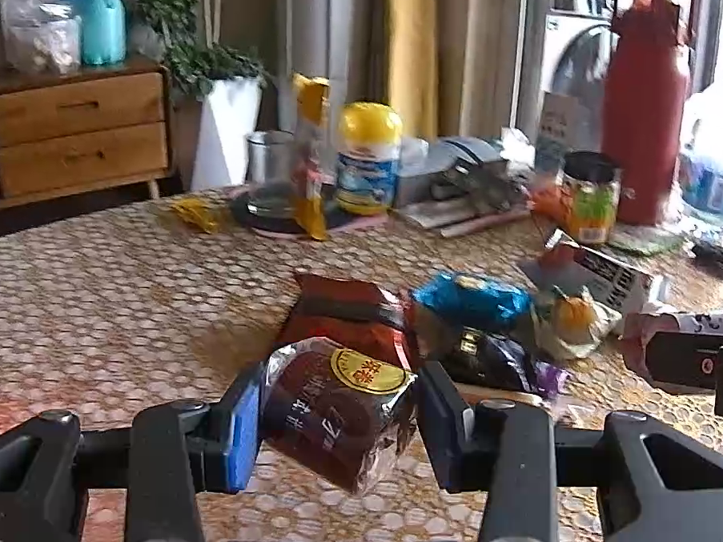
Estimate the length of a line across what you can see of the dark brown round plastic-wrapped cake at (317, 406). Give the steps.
Real size: about 3.6 cm
Edge pixels: (265, 386), (409, 442)
Size in pixels = sqrt((409 - 265)^2 + (442 - 386)^2) = 155 px
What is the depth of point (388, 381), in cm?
13.5
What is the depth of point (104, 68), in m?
1.498
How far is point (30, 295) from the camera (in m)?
0.457
